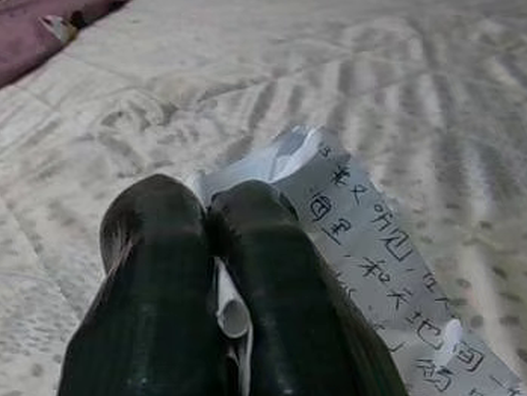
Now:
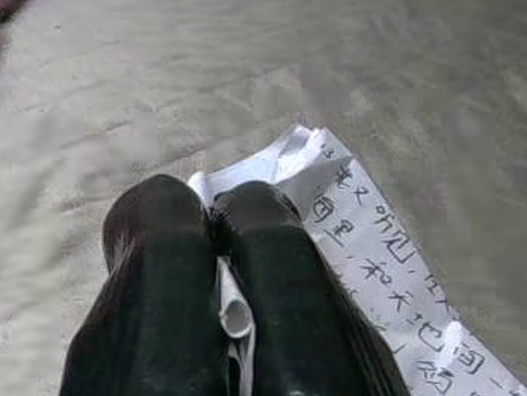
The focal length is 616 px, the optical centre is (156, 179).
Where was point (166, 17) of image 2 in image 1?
[250, 3]
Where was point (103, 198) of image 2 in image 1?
[116, 131]
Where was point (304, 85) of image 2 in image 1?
[404, 26]
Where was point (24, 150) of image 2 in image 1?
[50, 104]
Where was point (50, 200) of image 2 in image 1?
[57, 137]
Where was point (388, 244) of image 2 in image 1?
moved
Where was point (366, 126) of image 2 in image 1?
[485, 47]
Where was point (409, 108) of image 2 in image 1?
out of view
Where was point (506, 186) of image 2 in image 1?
out of view
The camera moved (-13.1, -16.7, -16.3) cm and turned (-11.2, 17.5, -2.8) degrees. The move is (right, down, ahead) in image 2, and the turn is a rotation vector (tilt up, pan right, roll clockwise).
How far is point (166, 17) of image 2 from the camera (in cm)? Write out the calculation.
Same point in image 1: (250, 3)
Lens distortion: small
Corrected for the turn = (250, 3) rotated by (11.2, -17.5, 2.8) degrees = (72, -137)
Disparity in y = -137 - 17 = -154 px
Pixels from centre = -137 - 179 = -316 px
Depth = (focal length * move down - pixels from centre * move ahead) / disparity = (616 * (-16.7) - (-316) * (-16.3)) / (-154) = (-10287.2 - 5150.8) / (-154) = -15438 / (-154) = 100.2 cm
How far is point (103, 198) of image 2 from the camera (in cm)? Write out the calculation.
Same point in image 1: (116, 131)
Lens distortion: small
Corrected for the turn = (116, 131) rotated by (11.2, -17.5, 2.8) degrees = (-83, -10)
Disparity in y = -10 - 198 = -208 px
Pixels from centre = -10 - 179 = -189 px
Depth = (focal length * move down - pixels from centre * move ahead) / disparity = (616 * (-16.7) - (-189) * (-16.3)) / (-208) = (-10287.2 - 3080.7) / (-208) = -13367.9 / (-208) = 64.3 cm
